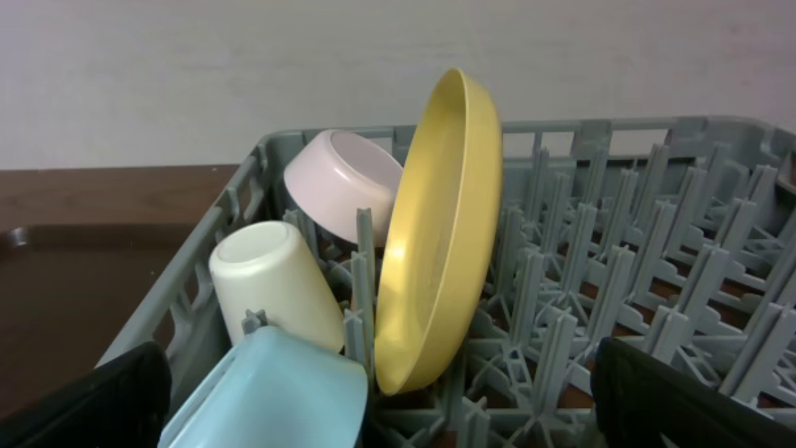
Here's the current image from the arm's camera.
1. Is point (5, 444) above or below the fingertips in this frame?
below
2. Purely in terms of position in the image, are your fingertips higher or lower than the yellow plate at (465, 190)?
lower
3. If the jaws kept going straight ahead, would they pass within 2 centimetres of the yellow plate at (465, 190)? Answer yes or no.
no
